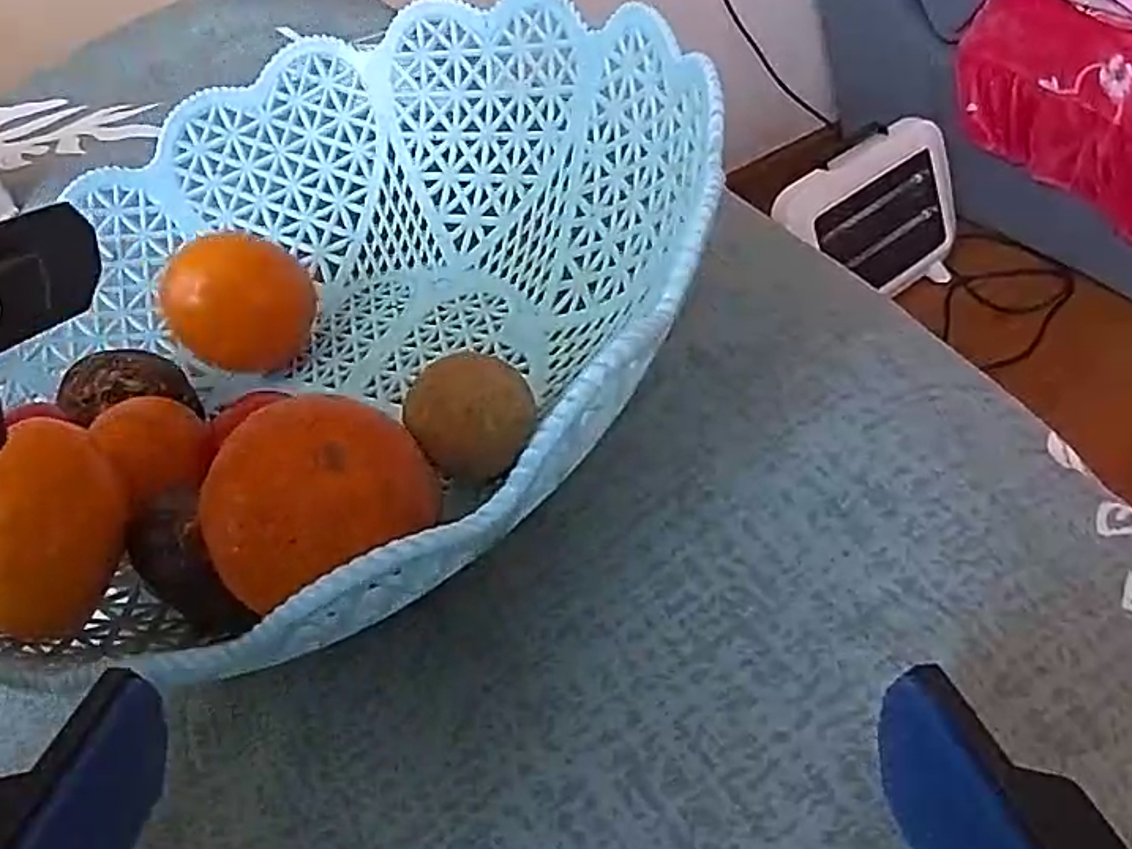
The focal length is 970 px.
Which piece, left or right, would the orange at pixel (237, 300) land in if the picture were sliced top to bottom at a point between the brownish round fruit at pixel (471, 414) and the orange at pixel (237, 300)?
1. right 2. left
2.

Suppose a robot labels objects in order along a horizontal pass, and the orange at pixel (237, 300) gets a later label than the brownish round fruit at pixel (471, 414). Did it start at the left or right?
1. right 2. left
1.

